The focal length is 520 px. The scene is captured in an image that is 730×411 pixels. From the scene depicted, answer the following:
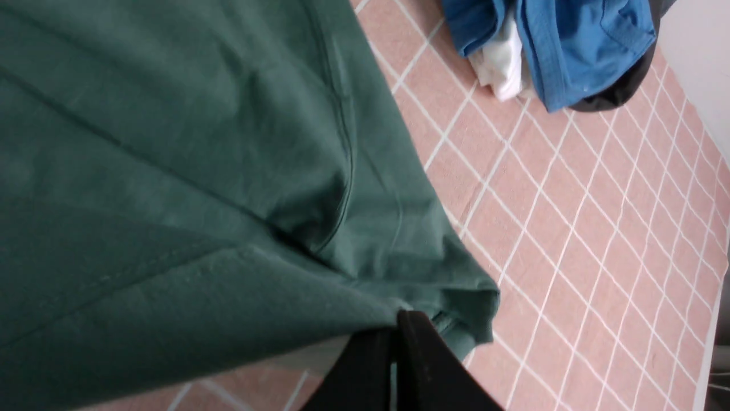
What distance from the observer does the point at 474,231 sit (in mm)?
359

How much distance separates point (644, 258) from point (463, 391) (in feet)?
1.606

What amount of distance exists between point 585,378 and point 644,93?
1.049 feet

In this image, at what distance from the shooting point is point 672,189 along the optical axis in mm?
565

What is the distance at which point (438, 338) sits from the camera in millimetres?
99

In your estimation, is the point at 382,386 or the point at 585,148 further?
the point at 585,148

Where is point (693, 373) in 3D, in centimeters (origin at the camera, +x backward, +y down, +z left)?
(-53.2, 16.2, -32.6)

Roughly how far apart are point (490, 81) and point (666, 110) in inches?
12.88

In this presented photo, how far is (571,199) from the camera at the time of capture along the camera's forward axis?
17.35 inches

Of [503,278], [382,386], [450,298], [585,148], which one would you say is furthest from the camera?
[585,148]

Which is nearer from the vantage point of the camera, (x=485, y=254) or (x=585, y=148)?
(x=485, y=254)

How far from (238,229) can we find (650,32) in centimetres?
31.5

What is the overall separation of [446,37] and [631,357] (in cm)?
32.1

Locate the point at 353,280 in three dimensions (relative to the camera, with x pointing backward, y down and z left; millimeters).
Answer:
(-262, 33, 11)

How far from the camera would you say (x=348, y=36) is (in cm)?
27.9

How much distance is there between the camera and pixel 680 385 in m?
0.510

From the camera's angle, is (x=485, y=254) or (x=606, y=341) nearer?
(x=485, y=254)

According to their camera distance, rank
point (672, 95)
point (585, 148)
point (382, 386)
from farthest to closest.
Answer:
point (672, 95), point (585, 148), point (382, 386)

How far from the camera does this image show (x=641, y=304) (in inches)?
19.17

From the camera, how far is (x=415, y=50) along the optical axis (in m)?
0.347

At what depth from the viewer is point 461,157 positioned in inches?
14.28

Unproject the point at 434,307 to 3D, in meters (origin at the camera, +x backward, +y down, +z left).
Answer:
(-0.300, 0.054, -0.034)

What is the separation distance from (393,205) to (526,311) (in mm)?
160
